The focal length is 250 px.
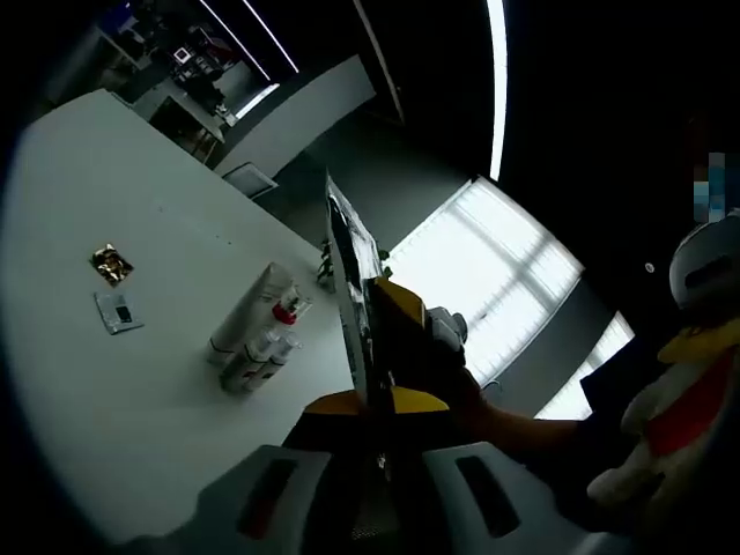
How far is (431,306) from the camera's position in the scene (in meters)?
2.547

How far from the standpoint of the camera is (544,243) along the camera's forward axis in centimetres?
231.5

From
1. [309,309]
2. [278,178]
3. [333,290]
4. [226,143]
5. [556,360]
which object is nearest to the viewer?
[309,309]

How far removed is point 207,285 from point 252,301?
22.9 centimetres

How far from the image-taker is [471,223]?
8.695ft

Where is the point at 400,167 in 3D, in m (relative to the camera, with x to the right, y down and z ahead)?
(0.340, -1.478, 3.053)

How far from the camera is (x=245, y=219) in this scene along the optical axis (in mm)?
868

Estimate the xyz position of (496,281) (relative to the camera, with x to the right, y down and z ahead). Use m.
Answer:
(1.301, 0.051, 2.399)

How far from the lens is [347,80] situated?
2323 millimetres

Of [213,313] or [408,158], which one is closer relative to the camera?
[213,313]

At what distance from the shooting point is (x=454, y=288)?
99.23 inches

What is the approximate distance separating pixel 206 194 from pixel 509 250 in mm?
2734

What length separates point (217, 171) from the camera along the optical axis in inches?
86.91

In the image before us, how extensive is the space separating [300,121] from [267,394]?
3.055m

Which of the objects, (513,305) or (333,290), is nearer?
(333,290)

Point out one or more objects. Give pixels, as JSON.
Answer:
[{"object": "white table", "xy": [104, 394]}, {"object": "thin flat card", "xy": [350, 289]}]

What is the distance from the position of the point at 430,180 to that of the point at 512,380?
253.0 cm

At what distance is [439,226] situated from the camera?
9.034 ft
